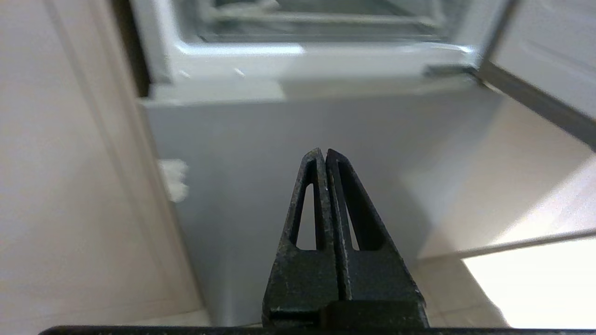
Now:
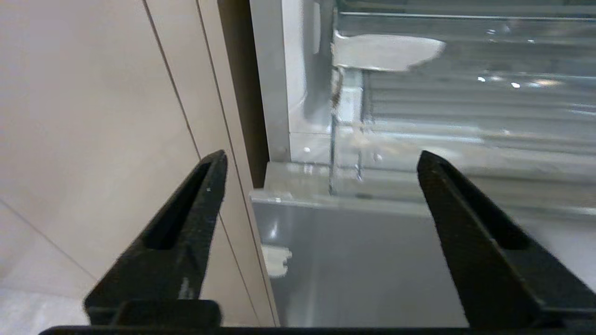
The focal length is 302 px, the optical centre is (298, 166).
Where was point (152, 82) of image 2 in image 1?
[38, 17]
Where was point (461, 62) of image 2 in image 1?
out of view
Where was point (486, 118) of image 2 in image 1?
[300, 32]
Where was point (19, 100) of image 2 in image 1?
out of view
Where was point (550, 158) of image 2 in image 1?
[341, 53]
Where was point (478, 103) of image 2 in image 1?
[291, 21]
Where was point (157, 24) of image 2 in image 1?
out of view
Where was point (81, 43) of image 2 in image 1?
out of view
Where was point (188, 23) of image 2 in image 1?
out of view
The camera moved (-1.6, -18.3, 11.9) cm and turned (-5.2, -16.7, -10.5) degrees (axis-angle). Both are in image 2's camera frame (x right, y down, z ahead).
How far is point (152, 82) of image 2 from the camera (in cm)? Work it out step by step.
In image 1: (38, 17)
Lens distortion: small
Corrected for the turn = (38, 17) rotated by (5.2, 16.7, 10.5) degrees = (182, -23)
Parallax in y = -23 - 82 = -105 px
Pixels from centre = -23 - 166 = -189 px
Depth = (focal length * move down - pixels from centre * move ahead) / parallax = (302 * (-18.3) - (-189) * 11.9) / (-105) = (-5526.6 - (-2249.1)) / (-105) = -3277.5 / (-105) = 31.2 cm
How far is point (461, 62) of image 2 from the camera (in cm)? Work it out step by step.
In image 1: out of view, so can't triangulate
Depth by eye ≈ 26.3 cm
